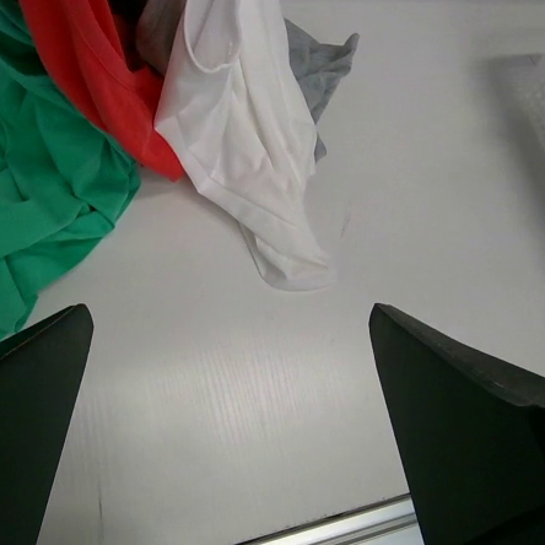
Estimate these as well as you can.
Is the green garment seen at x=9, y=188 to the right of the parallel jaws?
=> Nope.
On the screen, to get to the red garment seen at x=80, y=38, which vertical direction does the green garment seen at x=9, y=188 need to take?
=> Up.
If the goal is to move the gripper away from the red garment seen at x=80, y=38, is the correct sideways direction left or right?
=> Right.
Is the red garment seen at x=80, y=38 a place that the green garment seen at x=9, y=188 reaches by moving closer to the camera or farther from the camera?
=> Closer.
